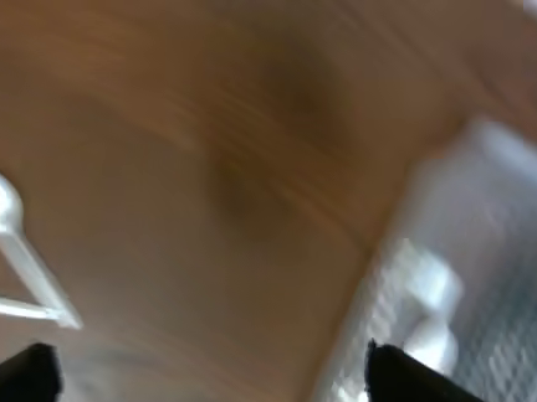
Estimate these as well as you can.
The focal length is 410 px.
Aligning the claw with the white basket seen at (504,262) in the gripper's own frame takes 30.9 centimetres to the right and 14.9 centimetres down.
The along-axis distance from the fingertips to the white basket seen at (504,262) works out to 29.0 centimetres.
